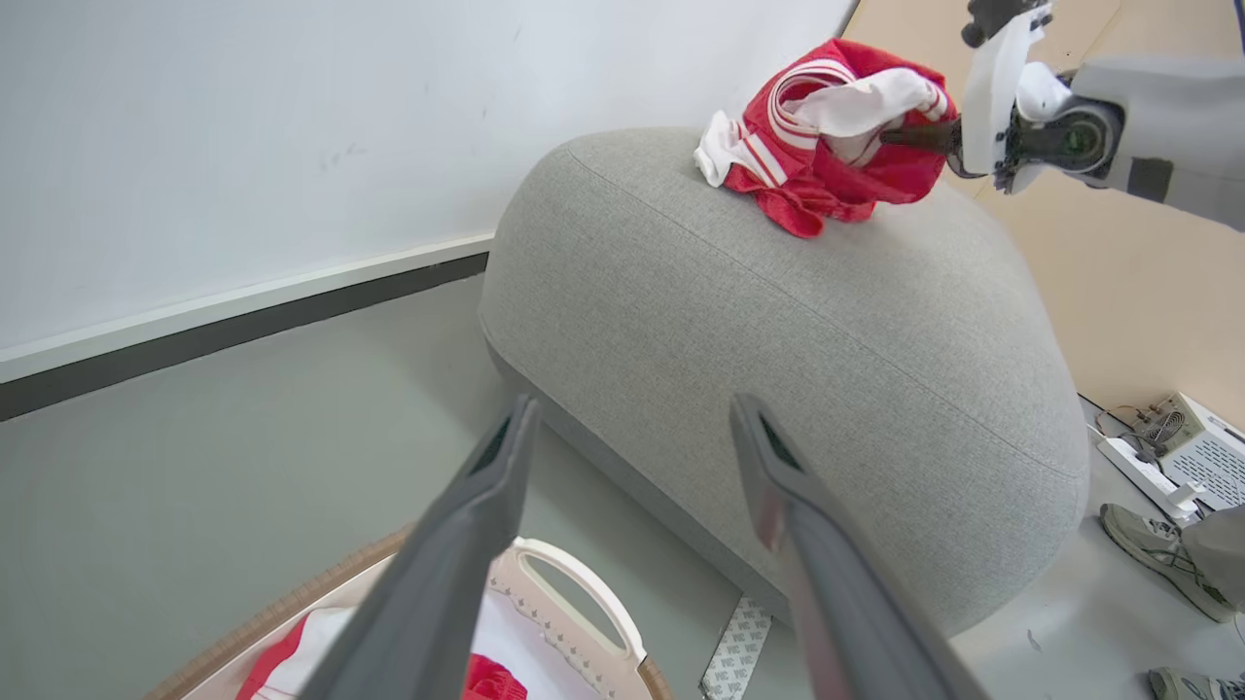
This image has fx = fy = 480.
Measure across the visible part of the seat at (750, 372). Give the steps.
Actual span ≈ 55.6 cm
Endpoints: (478, 312), (1090, 447)
Apparent span = √((1090 - 478)² + (447 - 312)²) = 627 px
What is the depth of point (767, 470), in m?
0.083
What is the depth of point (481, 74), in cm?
57.3
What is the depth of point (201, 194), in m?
0.417
